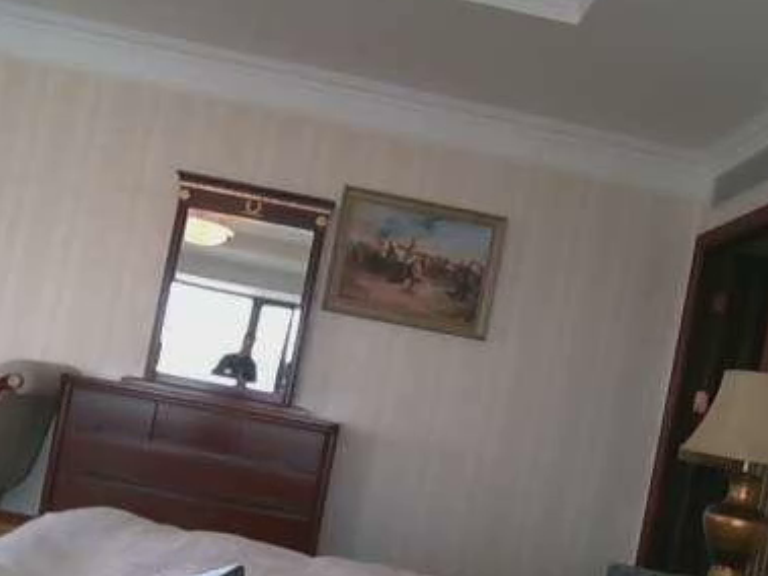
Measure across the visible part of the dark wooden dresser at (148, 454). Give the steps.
Real span ≈ 109.5 cm
Opposite edges: (52, 438), (326, 484)
Span in pixels = sqrt((326 - 52)^2 + (484 - 438)^2) = 278 px
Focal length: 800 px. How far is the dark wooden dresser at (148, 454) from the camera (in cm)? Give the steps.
Depth = focal length * real span / span in pixels = 800 * 109.5 / 278 = 315.1 cm
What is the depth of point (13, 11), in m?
3.490
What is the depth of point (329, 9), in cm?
303.0
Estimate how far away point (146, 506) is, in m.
3.167
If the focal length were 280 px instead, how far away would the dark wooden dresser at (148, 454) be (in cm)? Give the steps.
Depth = focal length * real span / span in pixels = 280 * 109.5 / 278 = 110.3 cm
